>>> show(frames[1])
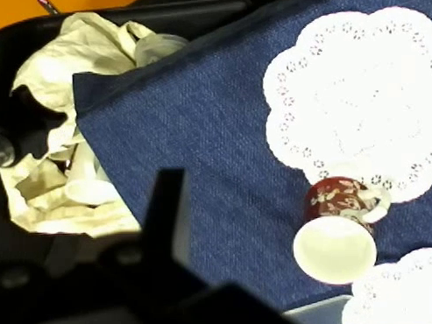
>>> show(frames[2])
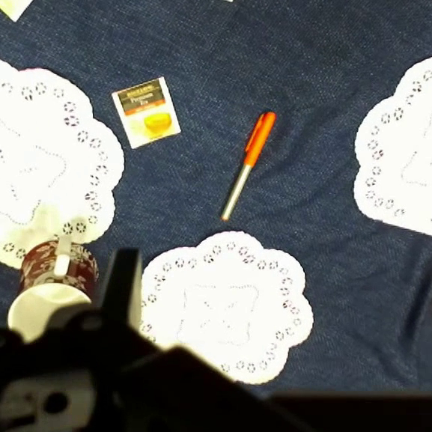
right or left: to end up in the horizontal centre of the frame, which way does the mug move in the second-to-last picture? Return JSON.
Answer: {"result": "left"}
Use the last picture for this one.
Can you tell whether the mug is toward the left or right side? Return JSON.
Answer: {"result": "left"}
